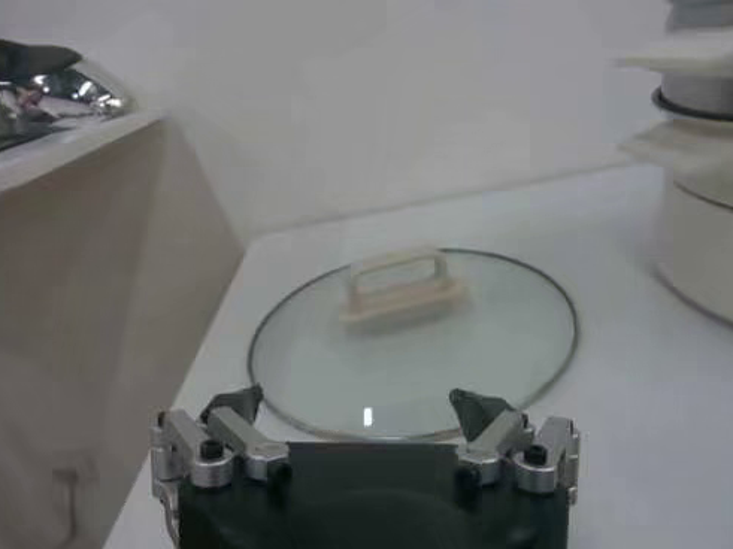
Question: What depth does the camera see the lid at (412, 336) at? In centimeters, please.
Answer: 42.0 cm

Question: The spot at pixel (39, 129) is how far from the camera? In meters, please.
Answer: 0.551 m

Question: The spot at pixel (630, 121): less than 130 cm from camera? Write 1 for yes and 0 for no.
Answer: 1

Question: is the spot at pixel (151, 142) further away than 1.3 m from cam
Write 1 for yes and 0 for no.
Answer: 0

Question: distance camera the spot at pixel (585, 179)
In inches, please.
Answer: 25.9 in

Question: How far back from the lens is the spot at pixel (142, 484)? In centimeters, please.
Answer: 32.3 cm

